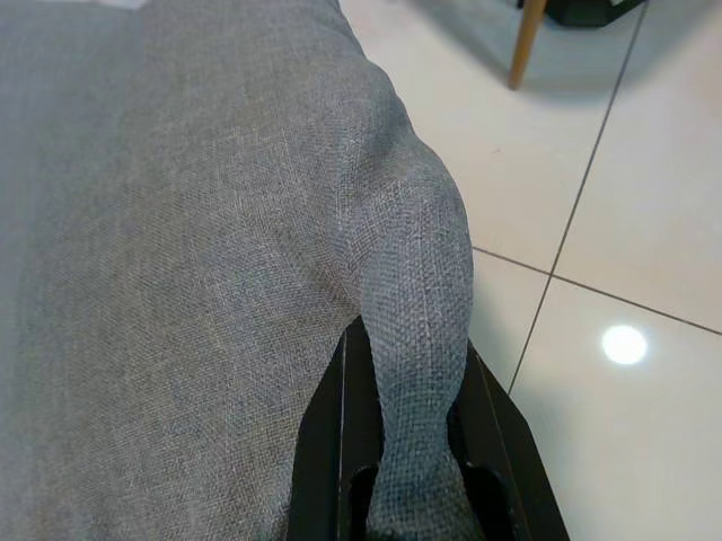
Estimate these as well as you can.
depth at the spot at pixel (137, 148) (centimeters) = 17.3
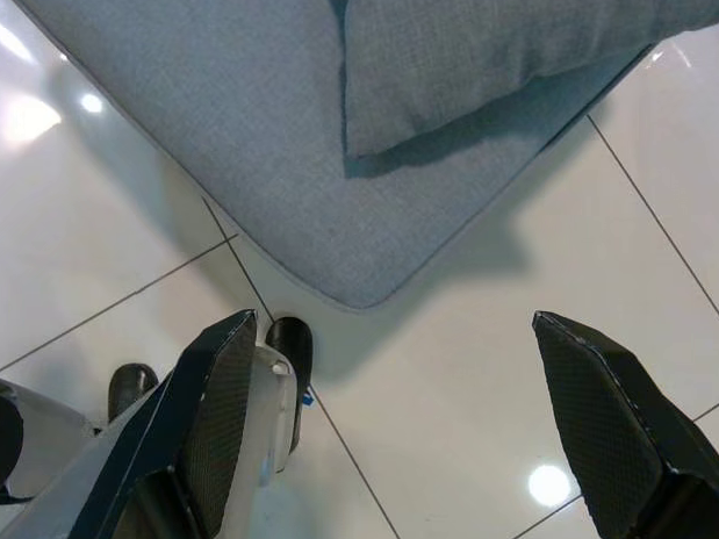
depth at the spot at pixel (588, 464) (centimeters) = 9.1
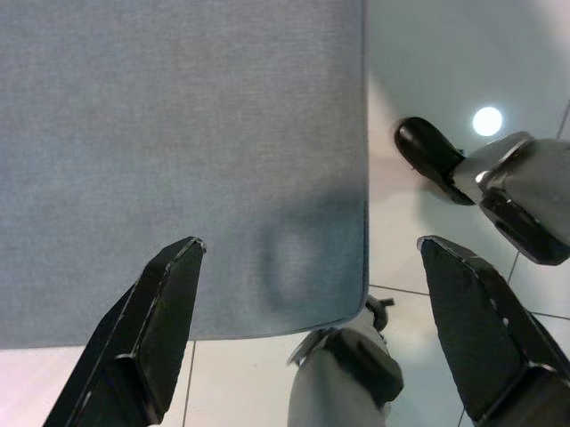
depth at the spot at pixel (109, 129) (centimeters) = 20.4
